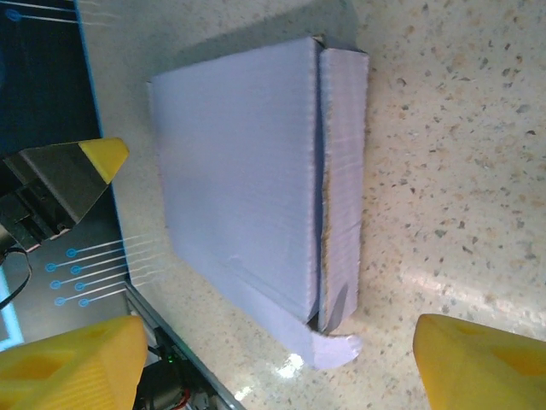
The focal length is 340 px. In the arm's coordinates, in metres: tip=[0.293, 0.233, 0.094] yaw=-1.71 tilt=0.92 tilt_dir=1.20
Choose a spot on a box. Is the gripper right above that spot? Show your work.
Box: pixel (239, 171)
Spot straight below the gripper: (434, 254)
Offset right in the picture ≈ -0.101 m
Offset up in the picture ≈ 0.027 m
Picture right, in the arm's axes = (cos(yaw), sin(yaw)) = (cos(-1.71), sin(-1.71)) = (-0.139, -0.990)
Picture up, in the arm's axes = (-sin(yaw), cos(yaw)) = (0.990, -0.139)
Move = offset right · picture right + offset up · picture up = -0.101 · (-0.139, -0.990) + 0.027 · (0.990, -0.139) = (0.041, 0.096) m
New position = tip + move = (0.293, 0.233) + (0.041, 0.096) = (0.334, 0.329) m
Length of the move = √(0.041² + 0.096²) = 0.104 m
Lined up (within 0.02 m)? 0.104 ≥ 0.02, so no
